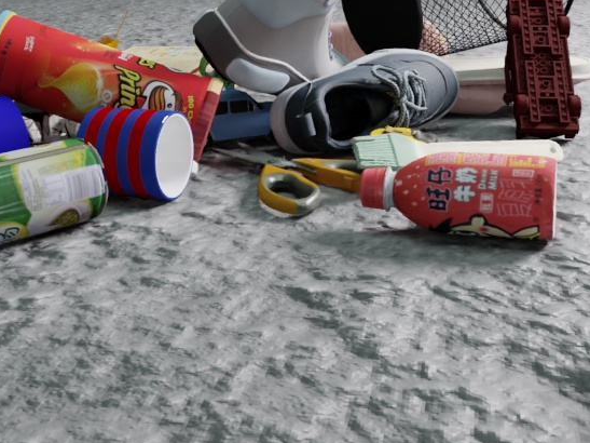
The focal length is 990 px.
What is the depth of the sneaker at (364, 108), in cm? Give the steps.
Opposite edges: (271, 132), (453, 70)
Real size parallel to the image plane ≈ 18.7 cm
Size in the image = sqrt((453 - 271)^2 + (132 - 70)^2) = 192 px
Depth = focal length * real size / size in the image = 990 * 18.7 / 192 = 96.4 cm
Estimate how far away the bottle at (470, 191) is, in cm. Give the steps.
Opposite edges: (360, 188), (555, 198)
Real size parallel to the image plane ≈ 14.2 cm
Size in the image = sqrt((555 - 360)^2 + (198 - 188)^2) = 195 px
Depth = focal length * real size / size in the image = 990 * 14.2 / 195 = 72.1 cm
